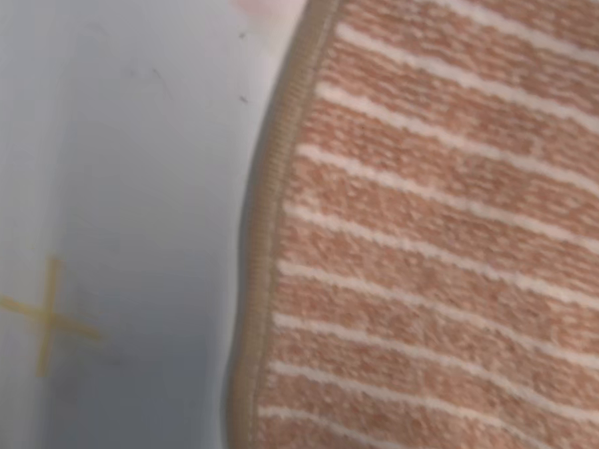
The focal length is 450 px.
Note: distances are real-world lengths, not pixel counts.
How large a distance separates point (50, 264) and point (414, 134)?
0.104 meters

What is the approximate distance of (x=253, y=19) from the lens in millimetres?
118

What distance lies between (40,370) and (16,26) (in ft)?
0.280

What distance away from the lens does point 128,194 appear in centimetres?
13.3

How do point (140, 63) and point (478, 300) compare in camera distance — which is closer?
point (478, 300)

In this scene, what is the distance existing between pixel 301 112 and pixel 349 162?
0.63 inches

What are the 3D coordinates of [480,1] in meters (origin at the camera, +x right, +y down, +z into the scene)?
(0.041, -0.047, 0.101)

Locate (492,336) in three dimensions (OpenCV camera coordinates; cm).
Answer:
(4.9, 2.7, 10.5)

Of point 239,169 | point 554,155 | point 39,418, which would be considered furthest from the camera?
point 39,418

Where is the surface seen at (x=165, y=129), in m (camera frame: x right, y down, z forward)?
(-0.031, -0.021, 0.128)

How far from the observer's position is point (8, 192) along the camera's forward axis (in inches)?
5.64

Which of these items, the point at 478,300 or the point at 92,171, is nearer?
the point at 478,300

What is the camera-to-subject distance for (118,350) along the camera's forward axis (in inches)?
5.45

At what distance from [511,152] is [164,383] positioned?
0.363 ft

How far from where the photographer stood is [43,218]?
141 mm

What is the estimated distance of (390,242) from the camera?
11.2 centimetres

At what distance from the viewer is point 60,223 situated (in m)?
0.140

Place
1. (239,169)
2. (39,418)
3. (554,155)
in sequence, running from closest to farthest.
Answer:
(554,155) < (239,169) < (39,418)

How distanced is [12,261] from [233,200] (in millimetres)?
66

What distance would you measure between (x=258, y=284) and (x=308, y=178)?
2.9 cm

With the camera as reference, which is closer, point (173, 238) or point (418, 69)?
point (418, 69)

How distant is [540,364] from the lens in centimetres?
10.2

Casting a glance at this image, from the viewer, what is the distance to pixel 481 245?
10.4 centimetres
